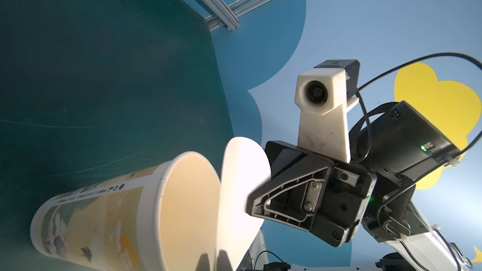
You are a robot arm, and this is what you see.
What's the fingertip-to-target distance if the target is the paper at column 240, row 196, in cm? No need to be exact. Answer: I estimate 5 centimetres.
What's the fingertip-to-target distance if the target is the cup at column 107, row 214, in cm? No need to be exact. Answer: I estimate 7 centimetres.
